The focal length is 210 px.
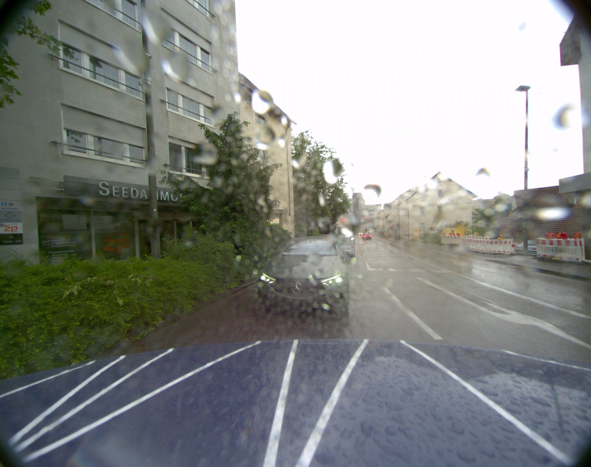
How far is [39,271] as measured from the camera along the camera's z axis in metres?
3.00

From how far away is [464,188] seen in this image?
3469 centimetres

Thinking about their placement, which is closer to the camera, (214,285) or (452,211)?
(214,285)

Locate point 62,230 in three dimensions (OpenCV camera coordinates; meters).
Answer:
(-15.29, -0.34, 13.56)

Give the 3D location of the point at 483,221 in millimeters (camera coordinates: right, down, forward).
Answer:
(59409, -4621, 65880)

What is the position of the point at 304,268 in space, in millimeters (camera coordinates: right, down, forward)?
(174, 705, 4544)

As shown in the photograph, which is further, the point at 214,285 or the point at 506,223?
the point at 506,223

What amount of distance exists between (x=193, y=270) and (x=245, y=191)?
111 inches

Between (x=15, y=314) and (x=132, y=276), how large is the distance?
1.37 m

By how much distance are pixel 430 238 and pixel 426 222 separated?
23.6 ft

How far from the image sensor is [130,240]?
9.97 metres

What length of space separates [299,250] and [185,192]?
4.33 m

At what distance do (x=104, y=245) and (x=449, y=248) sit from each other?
2527 centimetres

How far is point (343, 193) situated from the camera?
28.2 meters

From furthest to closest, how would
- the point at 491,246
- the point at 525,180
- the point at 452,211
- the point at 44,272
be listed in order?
the point at 452,211 → the point at 491,246 → the point at 525,180 → the point at 44,272

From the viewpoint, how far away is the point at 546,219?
80.0 feet

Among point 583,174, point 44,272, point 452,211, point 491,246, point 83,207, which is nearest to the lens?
point 44,272

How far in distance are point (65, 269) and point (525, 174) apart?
19.8 meters

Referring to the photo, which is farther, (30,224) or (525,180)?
(525,180)

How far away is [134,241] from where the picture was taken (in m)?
10.0

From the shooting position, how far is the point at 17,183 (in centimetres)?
583

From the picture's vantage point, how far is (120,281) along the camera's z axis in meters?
3.46

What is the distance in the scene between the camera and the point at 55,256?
26.6 ft
